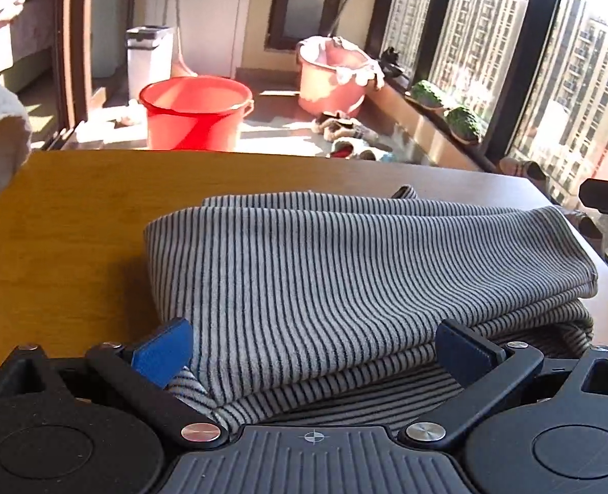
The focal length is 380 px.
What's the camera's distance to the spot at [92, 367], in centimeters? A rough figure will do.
Close to 8 centimeters.
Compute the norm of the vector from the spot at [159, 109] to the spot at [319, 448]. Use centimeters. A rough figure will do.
102 centimeters
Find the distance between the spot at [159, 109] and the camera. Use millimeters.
Roughly 914 millimeters.
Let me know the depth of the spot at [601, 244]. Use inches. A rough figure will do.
The depth is 32 inches.
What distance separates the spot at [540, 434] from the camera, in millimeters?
I'd estimate 54 millimeters.
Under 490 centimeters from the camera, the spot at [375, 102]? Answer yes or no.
Yes.
